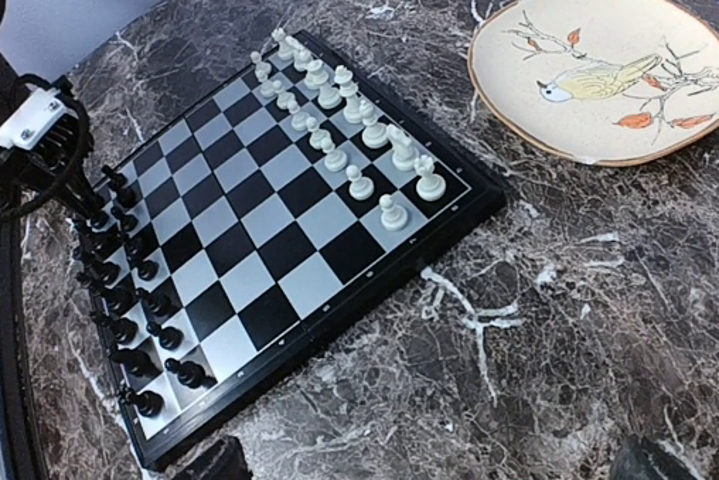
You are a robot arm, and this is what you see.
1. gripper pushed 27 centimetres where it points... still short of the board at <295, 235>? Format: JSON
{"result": false}
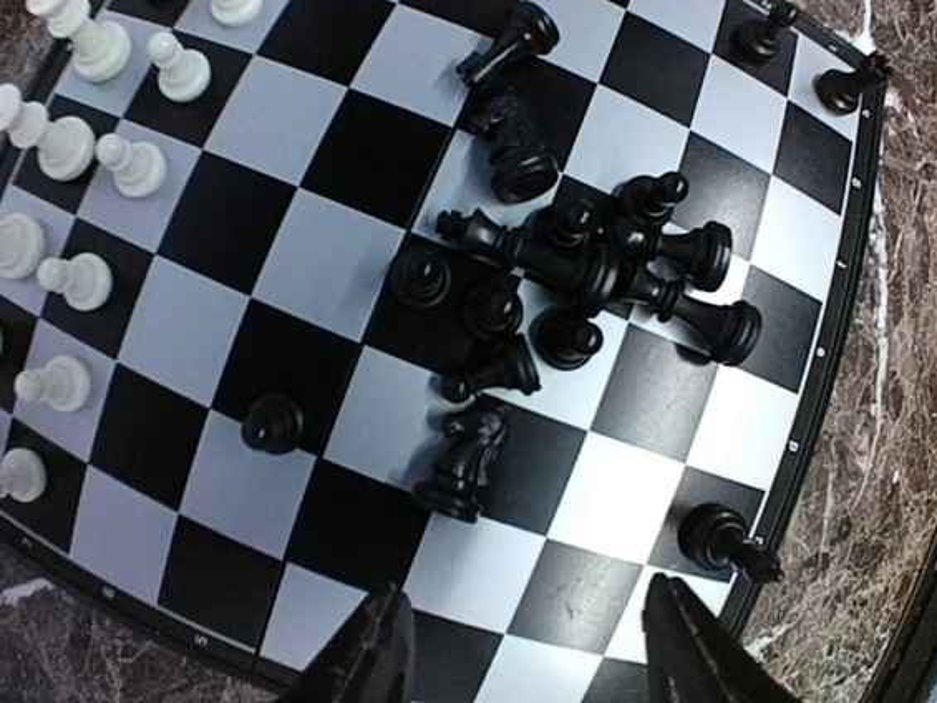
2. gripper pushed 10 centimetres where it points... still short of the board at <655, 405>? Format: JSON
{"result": false}
